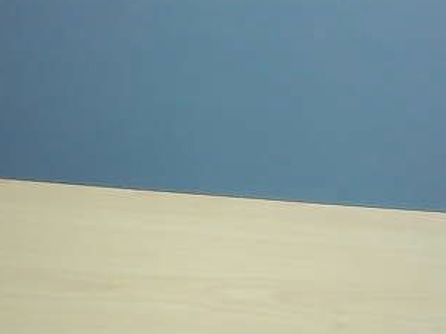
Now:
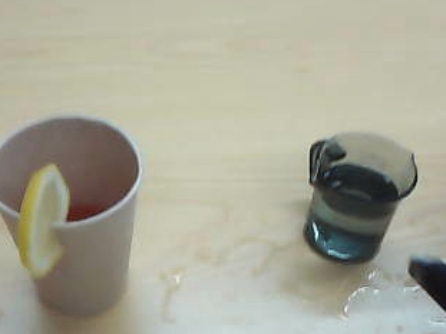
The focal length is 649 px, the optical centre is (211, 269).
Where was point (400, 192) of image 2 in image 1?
out of view
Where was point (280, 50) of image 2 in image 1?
[318, 307]
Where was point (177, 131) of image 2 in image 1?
out of view
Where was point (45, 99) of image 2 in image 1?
[110, 330]
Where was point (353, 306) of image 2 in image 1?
out of view
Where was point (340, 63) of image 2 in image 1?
[371, 324]
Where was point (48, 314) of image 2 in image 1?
out of view
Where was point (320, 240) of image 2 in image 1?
out of view
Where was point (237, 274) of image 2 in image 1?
out of view
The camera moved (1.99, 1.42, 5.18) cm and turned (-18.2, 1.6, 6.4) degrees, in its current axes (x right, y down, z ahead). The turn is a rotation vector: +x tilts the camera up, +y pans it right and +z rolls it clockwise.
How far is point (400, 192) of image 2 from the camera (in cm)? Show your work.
Match in image 1: out of view, so can't triangulate
Estimated depth ≈ 37.2 cm
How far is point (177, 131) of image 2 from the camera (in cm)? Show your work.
Match in image 1: out of view, so can't triangulate
Estimated depth ≈ 47.2 cm
